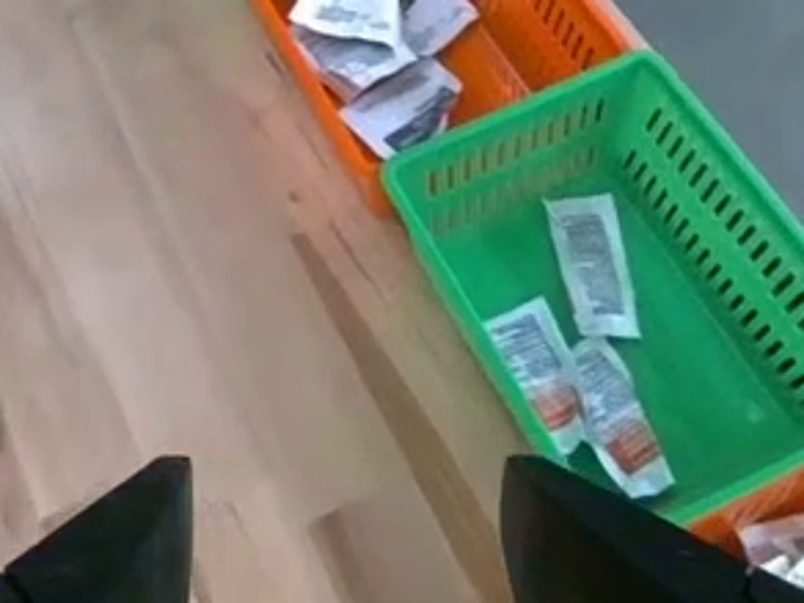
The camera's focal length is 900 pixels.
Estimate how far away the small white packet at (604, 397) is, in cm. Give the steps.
True span: about 6.1 cm
Endpoints: (581, 343), (648, 497)
Apparent span = sqrt((648 - 581)^2 + (497 - 343)^2) = 168 px
Depth = focal length * true span / apparent span = 900 * 6.1 / 168 = 32.7 cm
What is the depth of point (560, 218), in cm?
35.5
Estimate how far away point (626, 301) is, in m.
0.336
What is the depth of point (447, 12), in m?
0.400
